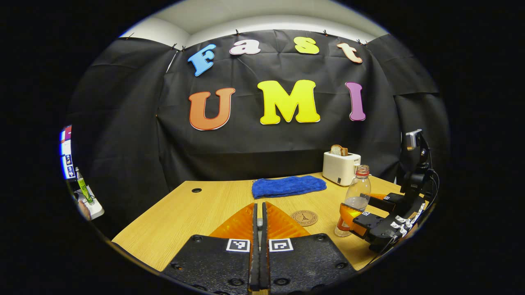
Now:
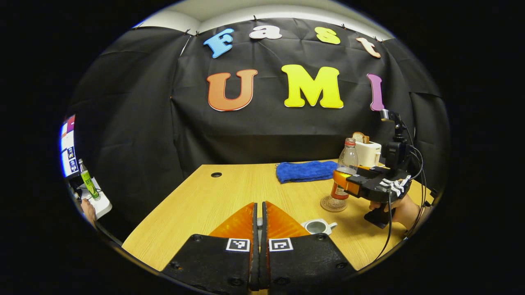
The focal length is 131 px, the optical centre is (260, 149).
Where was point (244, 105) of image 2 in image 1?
[222, 124]
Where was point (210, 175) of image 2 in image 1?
[191, 190]
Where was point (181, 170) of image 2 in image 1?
[166, 185]
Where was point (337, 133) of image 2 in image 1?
[315, 148]
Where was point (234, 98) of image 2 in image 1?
[213, 117]
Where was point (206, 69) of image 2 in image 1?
[189, 87]
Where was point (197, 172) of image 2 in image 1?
[179, 188]
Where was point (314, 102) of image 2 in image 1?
[289, 118]
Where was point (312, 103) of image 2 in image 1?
[288, 119]
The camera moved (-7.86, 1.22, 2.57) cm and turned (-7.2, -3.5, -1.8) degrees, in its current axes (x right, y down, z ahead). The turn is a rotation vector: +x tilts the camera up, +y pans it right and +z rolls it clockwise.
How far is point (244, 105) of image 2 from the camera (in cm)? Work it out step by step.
In image 1: (222, 124)
Lens distortion: too large to triangulate
Estimated depth ~ 65.5 cm
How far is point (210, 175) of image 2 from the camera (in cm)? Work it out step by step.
In image 1: (191, 190)
Lens distortion: too large to triangulate
Estimated depth ~ 57.6 cm
